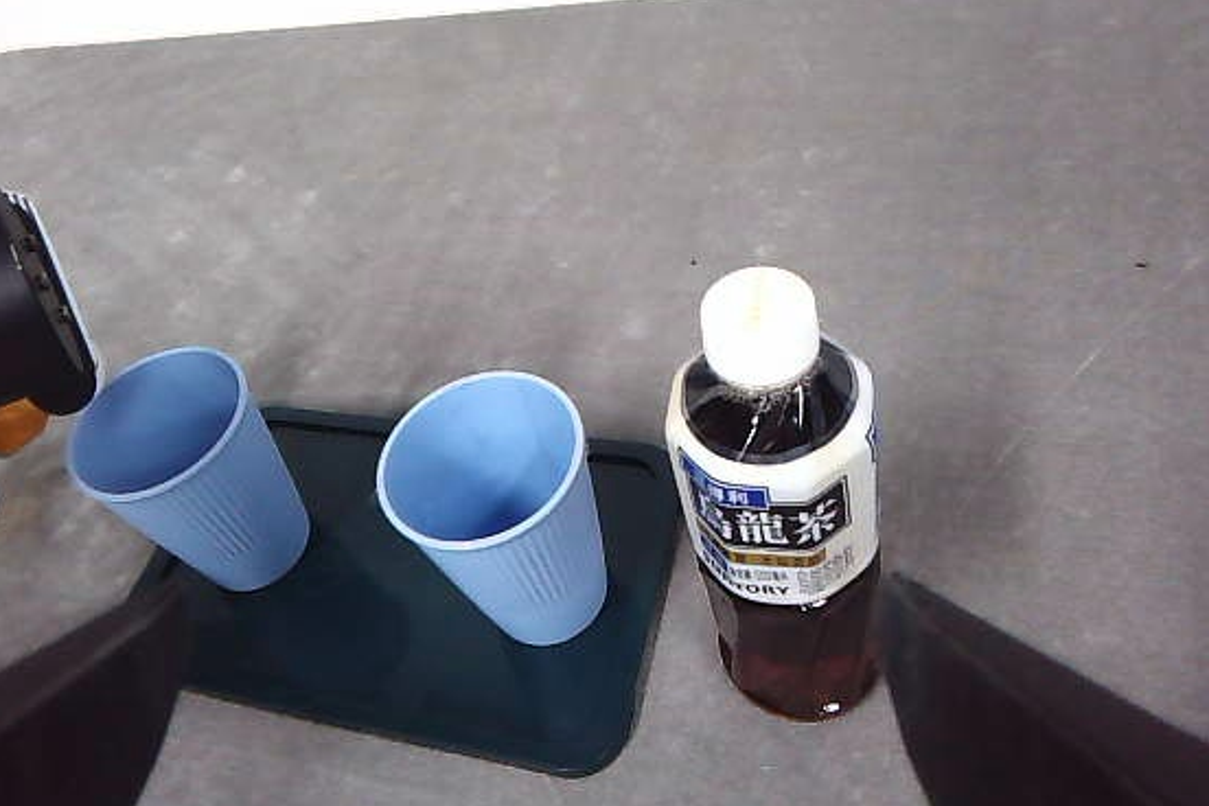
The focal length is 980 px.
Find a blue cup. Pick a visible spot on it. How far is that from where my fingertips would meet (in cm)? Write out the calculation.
Where the fingertips would meet: pixel (539, 608), depth ≈ 12.3 cm
Blue cup: pixel (171, 445), depth ≈ 47.2 cm
Ahead = object depth - fingertip depth = 47.2 - 12.3 = 34.9 cm
Right of the fingertips ≈ -17.2 cm
Down from the fingertips ≈ 0.6 cm
Total distance = sqrt(ahead^2 + right^2 + down^2) = sqrt(34.9^2 + (-17.2)^2 + 0.6^2) = 38.9 cm
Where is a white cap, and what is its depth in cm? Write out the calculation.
Location: (761, 329)
Edges: (760, 268), (760, 386)
Apparent size = 386 - 268 = 118 px
Real size ≈ 3.2 cm
Distance = focal length * real size / apparent size = 980 * 3.2 / 118 = 26.6 cm
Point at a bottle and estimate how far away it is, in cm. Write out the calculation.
Location: (769, 417)
Edges: (683, 495), (875, 492)
Apparent size = sqrt((875 - 683)^2 + (495 - 492)^2) = 192 px
Real size ≈ 5.5 cm
Distance = focal length * real size / apparent size = 980 * 5.5 / 192 = 28.1 cm
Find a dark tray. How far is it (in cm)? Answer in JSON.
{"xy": [366, 642], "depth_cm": 45.2}
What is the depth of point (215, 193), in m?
0.718
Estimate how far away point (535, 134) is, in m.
0.675
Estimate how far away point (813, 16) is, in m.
0.688
